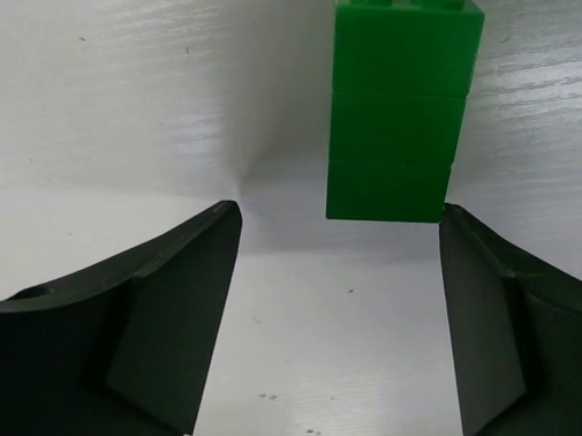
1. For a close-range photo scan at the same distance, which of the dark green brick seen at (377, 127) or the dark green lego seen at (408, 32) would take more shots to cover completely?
The dark green lego
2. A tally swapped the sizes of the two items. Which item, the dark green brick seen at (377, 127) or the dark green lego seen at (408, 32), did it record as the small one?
The dark green lego
